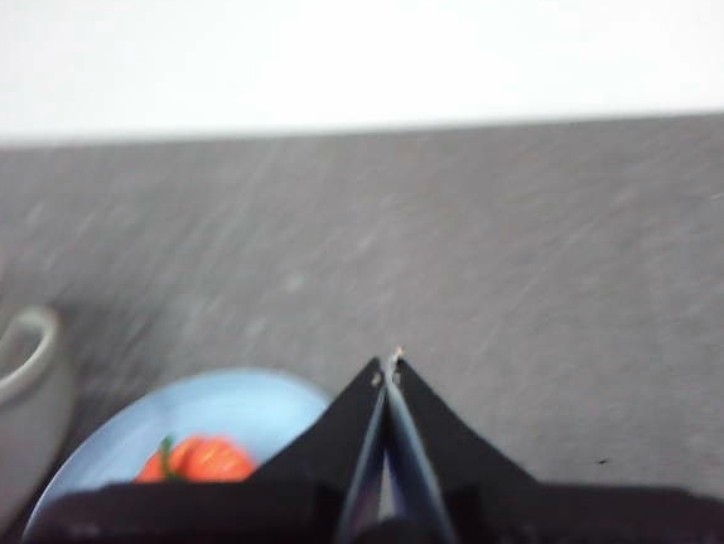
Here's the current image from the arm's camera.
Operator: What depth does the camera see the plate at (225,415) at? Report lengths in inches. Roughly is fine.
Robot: It's roughly 17 in from the lens.
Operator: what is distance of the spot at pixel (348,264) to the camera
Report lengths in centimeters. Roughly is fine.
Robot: Approximately 56 cm.
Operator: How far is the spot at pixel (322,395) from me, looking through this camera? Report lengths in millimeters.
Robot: Depth: 437 mm.
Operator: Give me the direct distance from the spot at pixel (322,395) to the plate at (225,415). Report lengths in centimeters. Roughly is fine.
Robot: They're about 7 cm apart.
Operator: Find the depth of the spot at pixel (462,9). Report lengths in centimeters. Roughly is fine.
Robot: It's 70 cm away.
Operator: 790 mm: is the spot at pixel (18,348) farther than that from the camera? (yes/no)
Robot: No.
